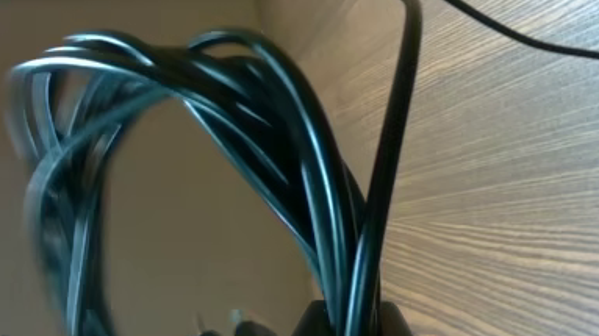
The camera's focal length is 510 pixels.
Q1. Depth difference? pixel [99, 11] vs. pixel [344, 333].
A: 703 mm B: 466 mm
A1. A

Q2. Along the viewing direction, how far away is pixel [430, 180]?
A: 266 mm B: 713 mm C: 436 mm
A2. C

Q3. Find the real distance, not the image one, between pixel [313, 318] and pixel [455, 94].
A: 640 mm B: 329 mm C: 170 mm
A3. B

